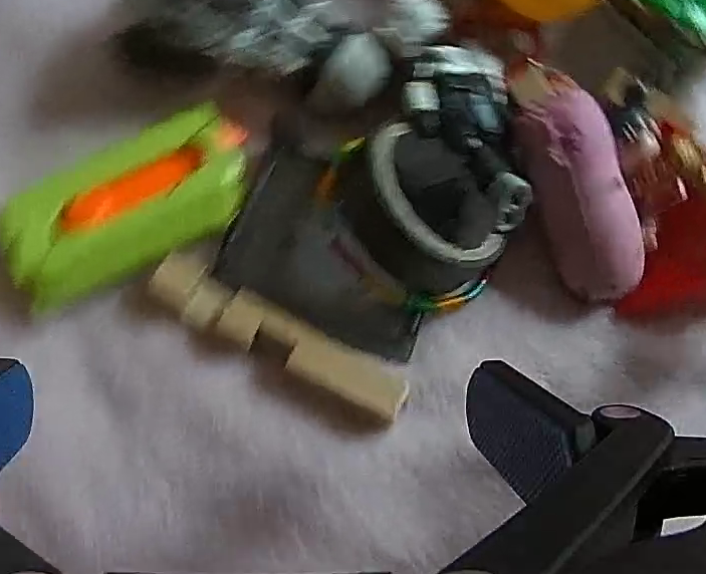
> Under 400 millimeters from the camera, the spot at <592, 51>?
Yes.
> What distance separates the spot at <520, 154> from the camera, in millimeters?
Roughly 209 millimeters.
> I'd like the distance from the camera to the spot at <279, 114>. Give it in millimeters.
Roughly 225 millimeters.
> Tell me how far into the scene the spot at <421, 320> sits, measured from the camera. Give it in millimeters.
Roughly 208 millimeters.
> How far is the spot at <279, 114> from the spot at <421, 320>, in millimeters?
Roughly 76 millimeters.
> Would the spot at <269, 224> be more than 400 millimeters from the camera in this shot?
No.
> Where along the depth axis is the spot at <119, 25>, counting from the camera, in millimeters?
Roughly 234 millimeters.
